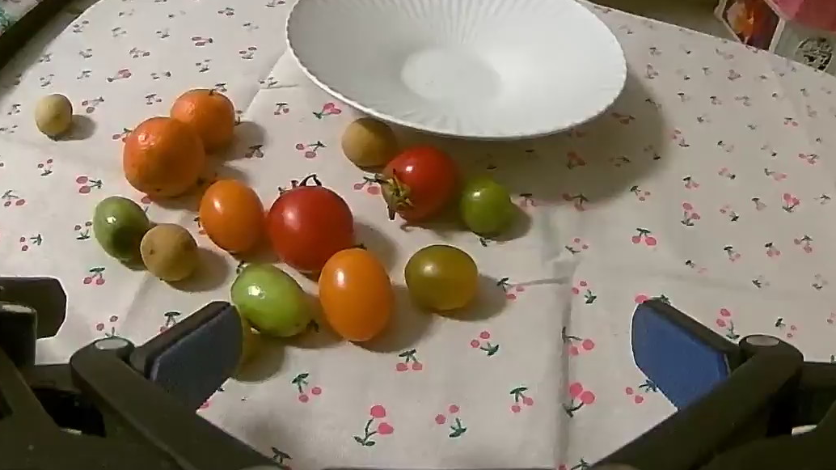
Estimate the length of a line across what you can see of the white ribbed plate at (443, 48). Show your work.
True span ≈ 20.7 cm
Edge pixels: (287, 26), (625, 74)
Span in pixels = √((625 − 287)² + (74 − 26)²) = 341 px
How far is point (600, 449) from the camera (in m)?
0.22
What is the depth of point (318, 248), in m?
0.25
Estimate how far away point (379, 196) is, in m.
0.31
